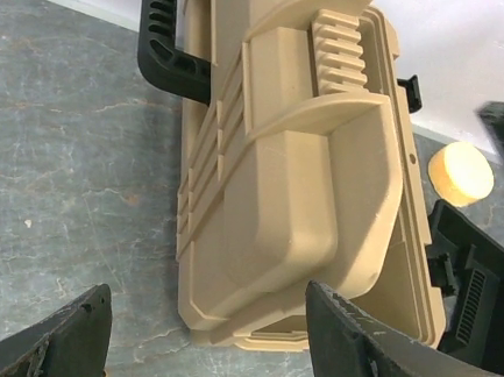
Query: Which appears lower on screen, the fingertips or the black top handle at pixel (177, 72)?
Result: the fingertips
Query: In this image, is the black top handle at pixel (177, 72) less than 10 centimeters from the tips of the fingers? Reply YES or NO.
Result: NO
